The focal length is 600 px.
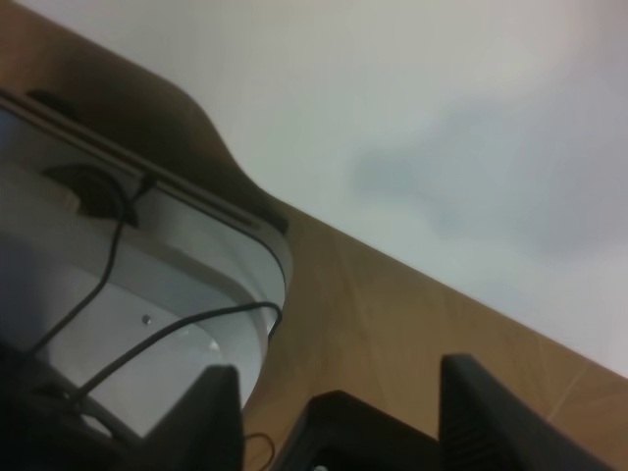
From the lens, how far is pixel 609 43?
0.856 ft

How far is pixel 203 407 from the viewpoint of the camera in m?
0.098

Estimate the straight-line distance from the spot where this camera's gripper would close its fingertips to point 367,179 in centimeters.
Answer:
17.1

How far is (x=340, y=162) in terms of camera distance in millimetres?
279

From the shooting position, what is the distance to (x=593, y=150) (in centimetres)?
27.1

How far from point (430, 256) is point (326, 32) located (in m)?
0.114

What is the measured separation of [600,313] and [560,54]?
122 millimetres

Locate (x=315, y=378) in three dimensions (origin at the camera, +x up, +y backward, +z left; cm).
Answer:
(-25.4, -107.0, 0.1)

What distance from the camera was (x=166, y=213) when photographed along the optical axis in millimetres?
753

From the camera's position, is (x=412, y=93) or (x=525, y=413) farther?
(x=412, y=93)

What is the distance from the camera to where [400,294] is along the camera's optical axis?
3.349ft

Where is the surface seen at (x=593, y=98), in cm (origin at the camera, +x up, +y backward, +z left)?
(6.1, -26.6, -12.2)

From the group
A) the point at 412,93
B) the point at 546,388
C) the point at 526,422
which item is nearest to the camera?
the point at 526,422

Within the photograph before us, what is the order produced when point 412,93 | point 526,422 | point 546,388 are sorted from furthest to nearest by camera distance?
point 546,388, point 412,93, point 526,422

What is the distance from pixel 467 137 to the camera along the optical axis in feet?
0.897

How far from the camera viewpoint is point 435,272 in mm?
289

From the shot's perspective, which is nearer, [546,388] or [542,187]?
[542,187]

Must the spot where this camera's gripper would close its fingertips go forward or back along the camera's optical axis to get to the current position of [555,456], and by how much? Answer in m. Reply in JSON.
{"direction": "back", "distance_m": 0.040}

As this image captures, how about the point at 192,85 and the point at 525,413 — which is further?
the point at 192,85

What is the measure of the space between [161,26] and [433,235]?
0.157m

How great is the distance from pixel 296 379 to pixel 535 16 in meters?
0.894

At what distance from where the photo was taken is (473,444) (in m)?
0.104

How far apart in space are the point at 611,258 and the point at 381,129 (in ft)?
0.405

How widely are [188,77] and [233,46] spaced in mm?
25

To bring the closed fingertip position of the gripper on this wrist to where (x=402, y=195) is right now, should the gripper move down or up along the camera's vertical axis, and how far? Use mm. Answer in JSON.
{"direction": "up", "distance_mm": 49}

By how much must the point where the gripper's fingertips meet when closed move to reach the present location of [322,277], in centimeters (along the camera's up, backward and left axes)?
(-4.0, -90.4, -0.8)

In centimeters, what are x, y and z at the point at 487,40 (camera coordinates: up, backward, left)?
(8.6, -26.4, -7.5)
